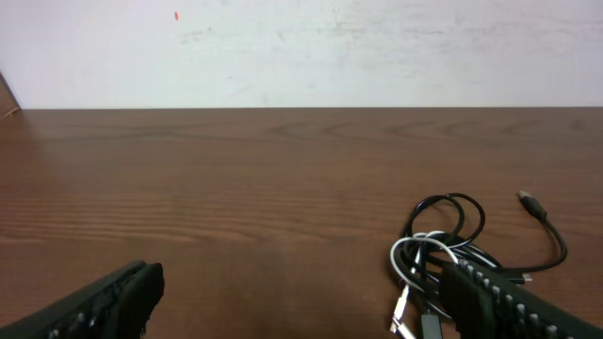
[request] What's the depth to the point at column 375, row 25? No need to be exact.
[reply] 0.51m
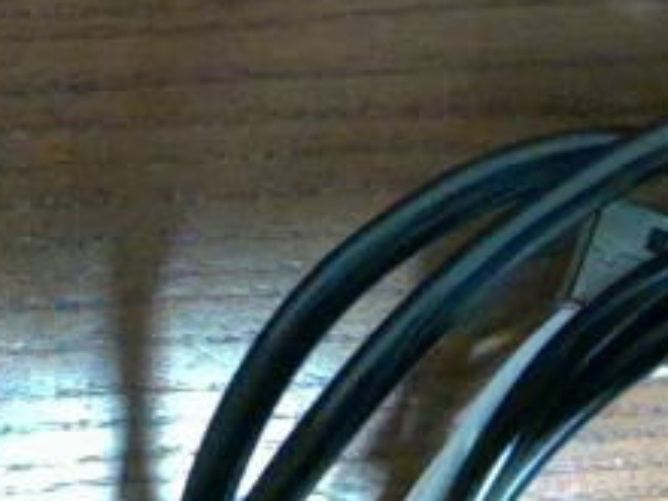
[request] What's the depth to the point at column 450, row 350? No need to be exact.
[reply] 0.11m
